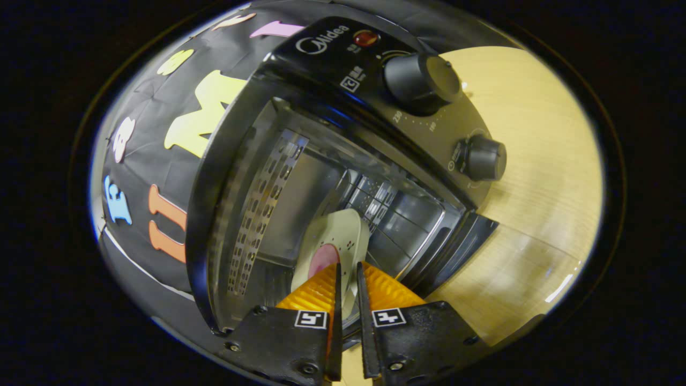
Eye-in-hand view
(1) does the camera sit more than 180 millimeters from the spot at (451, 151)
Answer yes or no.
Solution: No.
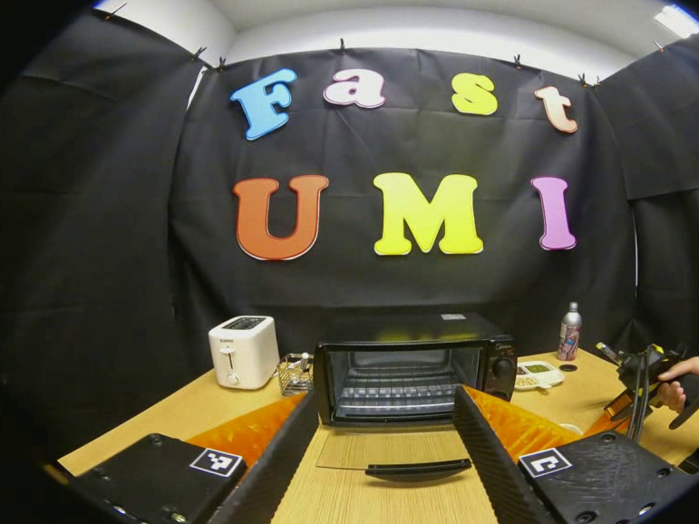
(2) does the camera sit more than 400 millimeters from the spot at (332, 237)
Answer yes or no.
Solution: Yes.
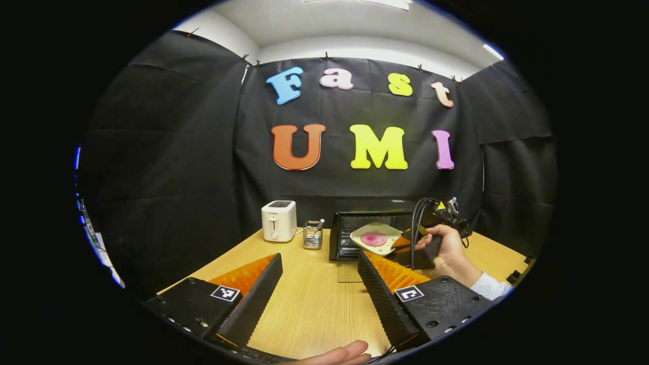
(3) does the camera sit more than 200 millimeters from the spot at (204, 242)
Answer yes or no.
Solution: Yes.
